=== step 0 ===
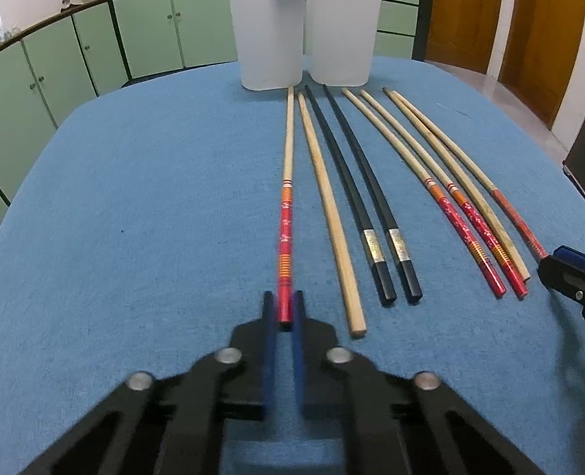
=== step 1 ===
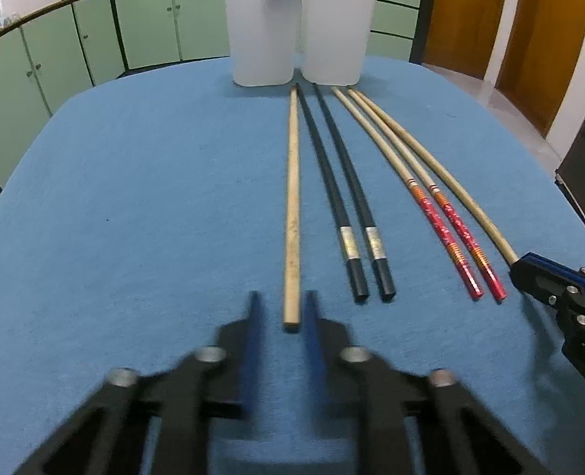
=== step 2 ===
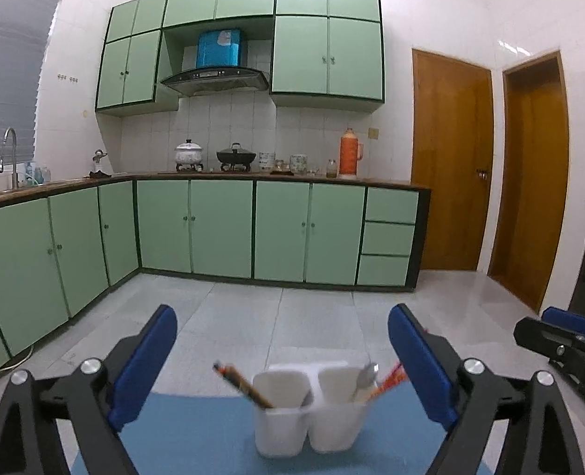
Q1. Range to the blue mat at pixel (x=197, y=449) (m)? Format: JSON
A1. {"estimate_m": 0.308}

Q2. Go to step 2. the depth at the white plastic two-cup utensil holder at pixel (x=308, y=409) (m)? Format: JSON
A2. {"estimate_m": 0.278}

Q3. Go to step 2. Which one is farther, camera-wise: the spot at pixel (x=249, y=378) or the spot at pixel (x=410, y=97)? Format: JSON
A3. {"estimate": "spot at pixel (x=410, y=97)"}

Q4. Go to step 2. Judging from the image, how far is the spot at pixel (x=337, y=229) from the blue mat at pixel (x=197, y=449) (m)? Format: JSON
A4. {"estimate_m": 1.712}

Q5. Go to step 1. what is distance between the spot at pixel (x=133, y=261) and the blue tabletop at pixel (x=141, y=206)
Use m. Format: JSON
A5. {"estimate_m": 0.042}

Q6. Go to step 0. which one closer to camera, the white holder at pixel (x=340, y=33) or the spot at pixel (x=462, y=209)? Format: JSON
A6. {"estimate": "spot at pixel (x=462, y=209)"}

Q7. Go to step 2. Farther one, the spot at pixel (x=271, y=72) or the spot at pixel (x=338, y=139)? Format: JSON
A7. {"estimate": "spot at pixel (x=338, y=139)"}

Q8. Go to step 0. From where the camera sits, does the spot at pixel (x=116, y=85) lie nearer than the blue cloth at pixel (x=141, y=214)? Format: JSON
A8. {"estimate": false}

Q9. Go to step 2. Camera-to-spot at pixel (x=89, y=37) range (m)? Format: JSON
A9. {"estimate_m": 1.500}

